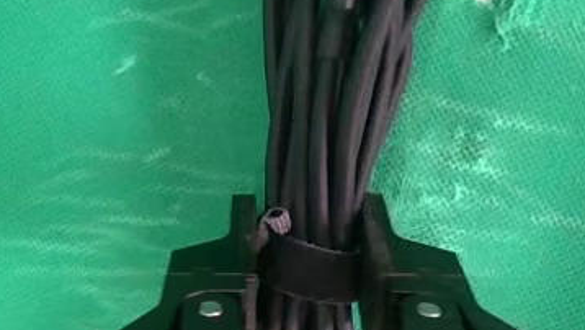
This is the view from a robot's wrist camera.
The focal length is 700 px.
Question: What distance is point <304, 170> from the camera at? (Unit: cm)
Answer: 14.8

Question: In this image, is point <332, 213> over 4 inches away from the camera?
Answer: Yes

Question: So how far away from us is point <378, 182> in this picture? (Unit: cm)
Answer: 18.1

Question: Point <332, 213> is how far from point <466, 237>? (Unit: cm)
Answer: 5.3

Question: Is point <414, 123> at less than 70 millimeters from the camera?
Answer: No

